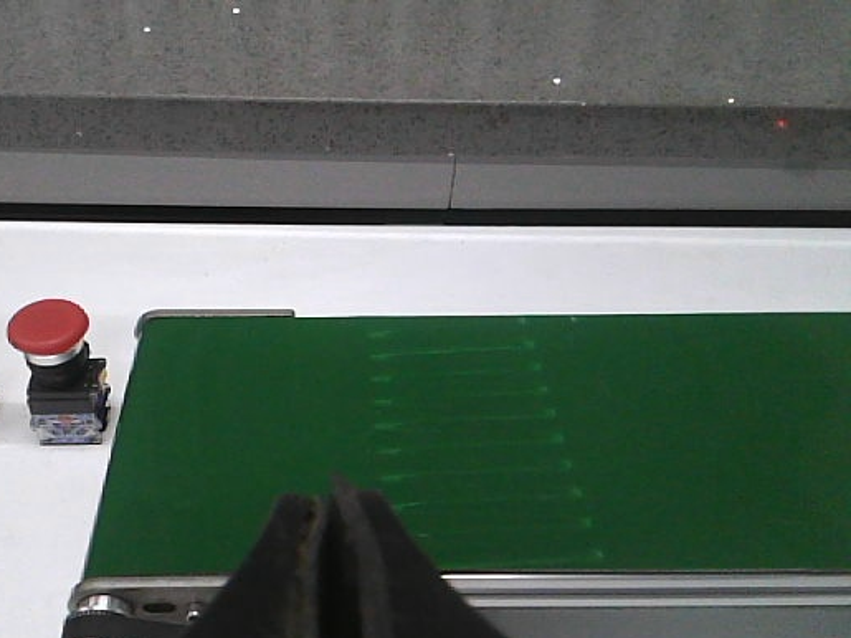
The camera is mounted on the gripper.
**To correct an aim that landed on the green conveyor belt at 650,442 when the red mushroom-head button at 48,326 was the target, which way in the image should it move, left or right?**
left

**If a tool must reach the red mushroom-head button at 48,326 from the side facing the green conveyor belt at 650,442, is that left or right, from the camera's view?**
right

